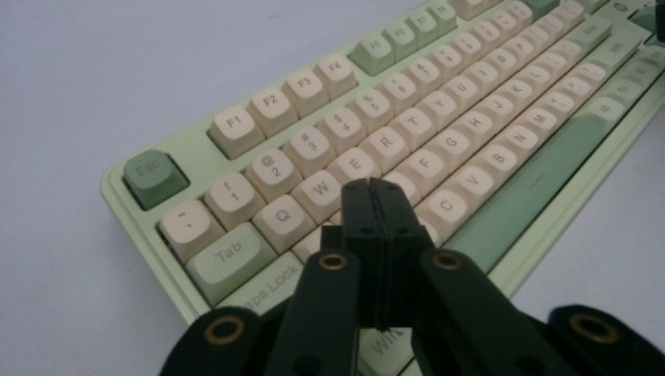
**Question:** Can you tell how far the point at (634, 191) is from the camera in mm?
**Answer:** about 181mm

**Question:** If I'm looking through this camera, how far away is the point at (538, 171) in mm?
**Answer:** about 149mm

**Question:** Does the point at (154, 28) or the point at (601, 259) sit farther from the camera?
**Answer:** the point at (154, 28)

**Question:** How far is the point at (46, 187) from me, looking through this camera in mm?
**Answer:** about 166mm

